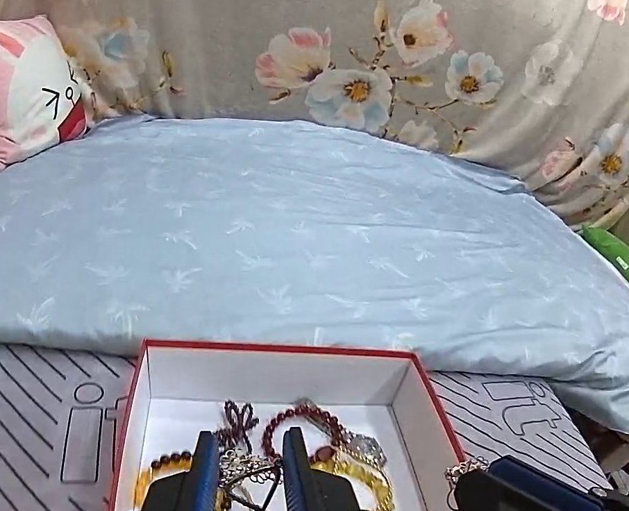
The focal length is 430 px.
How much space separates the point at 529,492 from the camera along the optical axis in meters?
0.126

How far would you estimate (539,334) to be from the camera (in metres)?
0.499

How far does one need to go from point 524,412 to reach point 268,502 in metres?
0.307

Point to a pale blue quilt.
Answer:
[283, 228]

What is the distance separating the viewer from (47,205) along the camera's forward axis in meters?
0.531

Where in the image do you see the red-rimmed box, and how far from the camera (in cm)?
(276, 350), 33.0 cm

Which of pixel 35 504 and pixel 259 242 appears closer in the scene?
pixel 35 504

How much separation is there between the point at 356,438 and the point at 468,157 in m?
1.033

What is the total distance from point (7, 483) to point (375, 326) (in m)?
0.364

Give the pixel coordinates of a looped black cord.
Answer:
[273, 506]

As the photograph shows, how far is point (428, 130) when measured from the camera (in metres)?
1.148

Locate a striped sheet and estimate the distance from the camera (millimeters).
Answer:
[5,437], 249 millimeters

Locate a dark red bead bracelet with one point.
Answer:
(297, 419)

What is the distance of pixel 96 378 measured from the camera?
1.083ft

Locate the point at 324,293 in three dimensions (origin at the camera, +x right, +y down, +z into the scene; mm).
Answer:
(11, 41, 468)

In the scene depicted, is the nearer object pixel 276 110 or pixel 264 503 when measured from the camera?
pixel 264 503

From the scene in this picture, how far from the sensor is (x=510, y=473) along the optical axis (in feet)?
0.456

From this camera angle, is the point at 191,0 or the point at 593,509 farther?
the point at 191,0

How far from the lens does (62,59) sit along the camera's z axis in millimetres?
791

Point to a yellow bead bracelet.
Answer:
[377, 485]

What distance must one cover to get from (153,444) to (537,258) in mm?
754

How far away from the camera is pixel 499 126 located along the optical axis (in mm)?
1109

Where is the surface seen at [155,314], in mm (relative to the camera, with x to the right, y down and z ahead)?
(-147, 53, 374)
